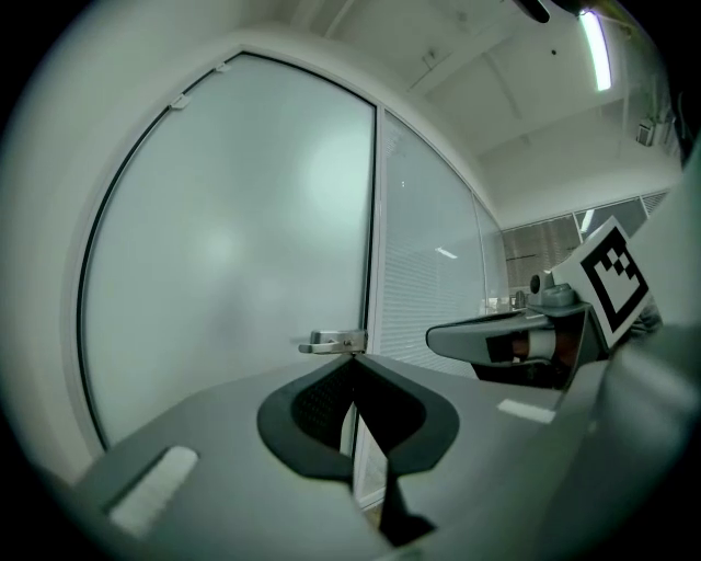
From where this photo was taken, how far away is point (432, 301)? Point (432, 301) sits about 28.4 in away.
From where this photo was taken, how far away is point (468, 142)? Point (468, 142) sits about 70.2 in away.
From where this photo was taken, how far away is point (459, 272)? Point (459, 272) sits about 35.8 in away.
